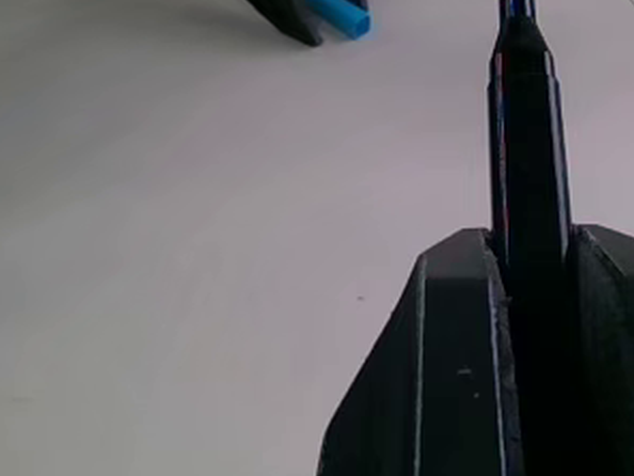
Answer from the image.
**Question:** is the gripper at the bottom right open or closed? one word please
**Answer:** closed

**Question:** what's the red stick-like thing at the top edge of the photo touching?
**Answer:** the stick-like thing at the top edge is blue, not red, and it's next to a dark angular piece.

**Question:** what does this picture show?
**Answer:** a black gripper holding a dark pen-like object over a plain pale surface, with a blue stick-like thing and another dark piece at the top edge.

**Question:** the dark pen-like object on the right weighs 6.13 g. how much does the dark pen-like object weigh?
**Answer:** 6.13 g

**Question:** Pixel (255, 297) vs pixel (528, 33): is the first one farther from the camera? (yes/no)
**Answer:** yes

